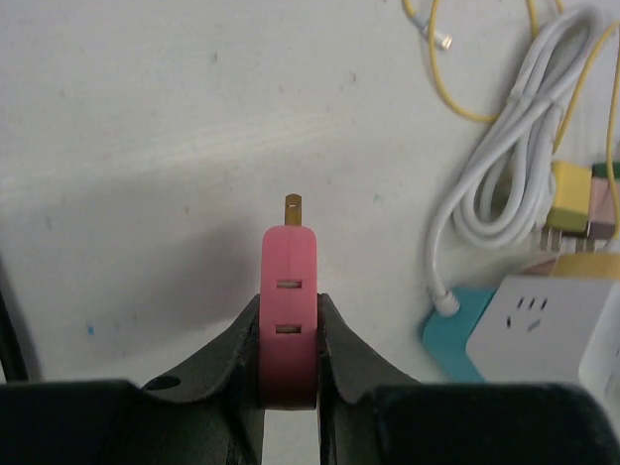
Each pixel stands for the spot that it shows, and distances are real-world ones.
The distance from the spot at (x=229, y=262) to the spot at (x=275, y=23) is 120 millimeters.
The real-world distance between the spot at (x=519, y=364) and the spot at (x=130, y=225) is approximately 201 millimeters.
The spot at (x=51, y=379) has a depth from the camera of 164 millimeters.
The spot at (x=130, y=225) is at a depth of 171 millimeters.
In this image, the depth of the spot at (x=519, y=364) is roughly 194 millimeters.
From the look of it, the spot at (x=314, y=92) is 202 millimeters from the camera.
